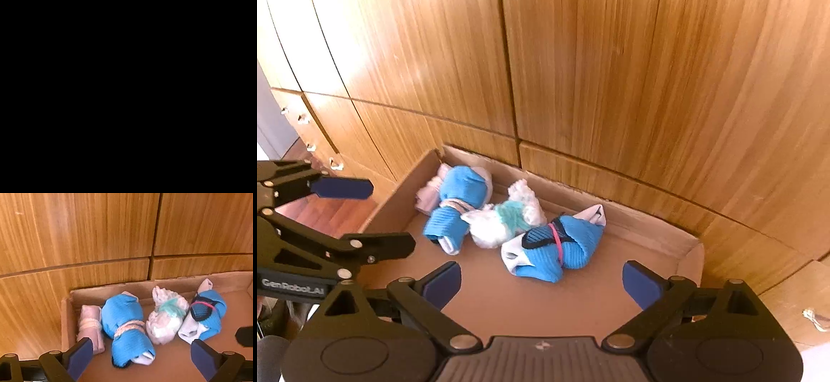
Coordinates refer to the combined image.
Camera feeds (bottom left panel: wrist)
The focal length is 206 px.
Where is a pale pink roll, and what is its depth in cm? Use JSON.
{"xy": [89, 326], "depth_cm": 25.0}
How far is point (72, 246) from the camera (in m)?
0.225
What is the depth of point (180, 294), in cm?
31.7
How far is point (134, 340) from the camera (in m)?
0.227
